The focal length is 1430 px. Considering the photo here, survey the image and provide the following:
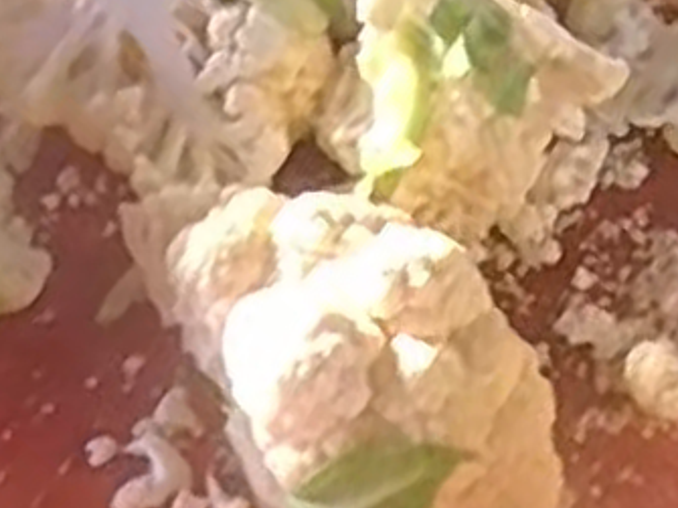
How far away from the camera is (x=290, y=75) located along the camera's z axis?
532 mm

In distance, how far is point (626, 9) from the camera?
1.912ft

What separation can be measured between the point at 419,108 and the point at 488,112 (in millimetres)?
24

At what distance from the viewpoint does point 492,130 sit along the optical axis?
1.633 ft

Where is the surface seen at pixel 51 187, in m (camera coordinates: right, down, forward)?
(-0.116, -0.027, 0.577)

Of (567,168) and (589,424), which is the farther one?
(567,168)

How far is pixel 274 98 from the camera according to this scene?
0.532 metres

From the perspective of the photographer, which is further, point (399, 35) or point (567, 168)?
point (567, 168)

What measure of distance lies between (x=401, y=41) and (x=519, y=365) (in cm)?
11.6

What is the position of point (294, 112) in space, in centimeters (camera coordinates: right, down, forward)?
(-1.7, -5.4, 53.9)

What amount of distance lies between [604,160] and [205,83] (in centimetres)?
16.3

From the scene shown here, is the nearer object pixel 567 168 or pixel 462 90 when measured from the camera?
pixel 462 90

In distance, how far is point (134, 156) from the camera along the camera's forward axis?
1.751 feet

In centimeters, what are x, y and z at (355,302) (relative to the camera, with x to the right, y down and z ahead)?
(0.5, 1.5, 45.1)

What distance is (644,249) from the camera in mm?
550

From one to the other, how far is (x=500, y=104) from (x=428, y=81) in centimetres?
2.6

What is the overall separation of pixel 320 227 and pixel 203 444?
9.2 cm

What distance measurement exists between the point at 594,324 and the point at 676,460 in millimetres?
58

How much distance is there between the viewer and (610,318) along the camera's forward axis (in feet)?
1.733

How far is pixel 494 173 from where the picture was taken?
51.2 centimetres

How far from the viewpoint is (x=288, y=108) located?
53.6 centimetres
